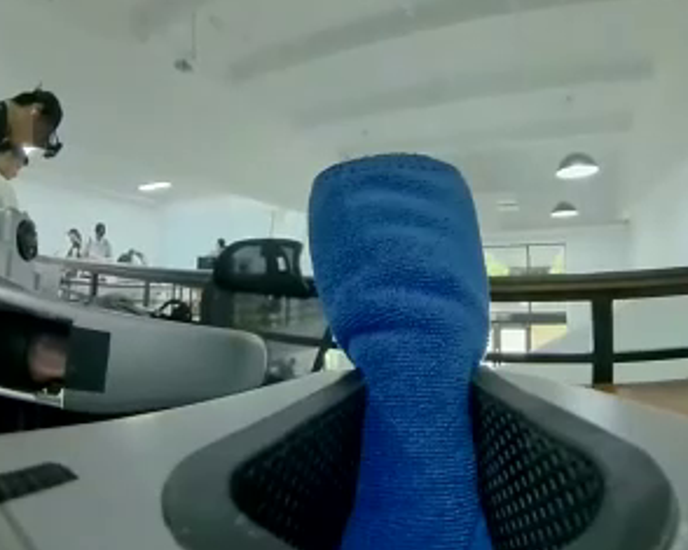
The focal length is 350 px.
From the camera, how far is the surface at column 183, row 141? A rough figure will do. Reply in plain English.
Answer: The camera sees the surface at column 183, row 141 at a depth of 5.5 meters.
From the camera, how far is the surface at column 216, row 127? A rough figure will do. Reply in plain English.
Answer: The camera sees the surface at column 216, row 127 at a depth of 5.2 meters.
From the camera, how far is the surface at column 448, row 232? A rough figure will do. Reply in plain English.
Answer: The camera sees the surface at column 448, row 232 at a depth of 0.1 meters.
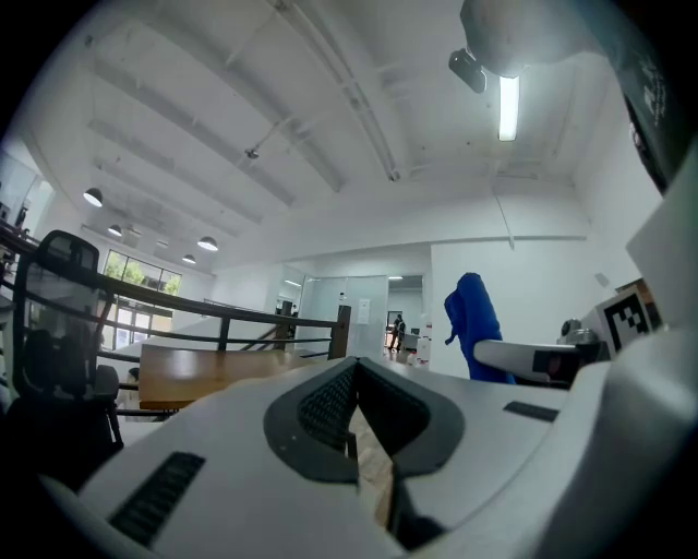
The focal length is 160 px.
From the camera, how far is the surface at column 369, row 278? A rough figure will do. Reply in plain English.
Answer: The camera sees the surface at column 369, row 278 at a depth of 4.4 meters.
From the camera, how far is the surface at column 504, row 283? A rough figure will do. Reply in plain English.
Answer: The camera sees the surface at column 504, row 283 at a depth of 1.5 meters.
From the camera, how far is the surface at column 309, row 331? A rough figure will do. Reply in plain English.
Answer: The camera sees the surface at column 309, row 331 at a depth of 4.5 meters.
